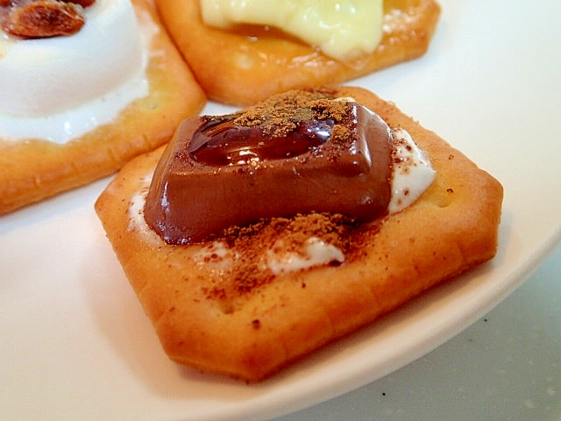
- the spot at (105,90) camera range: 0.146 metres
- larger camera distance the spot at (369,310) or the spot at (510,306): The spot at (510,306)
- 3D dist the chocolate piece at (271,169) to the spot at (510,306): 0.045 metres
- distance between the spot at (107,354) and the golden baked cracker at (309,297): 0.028 metres
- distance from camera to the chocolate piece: 0.114 metres
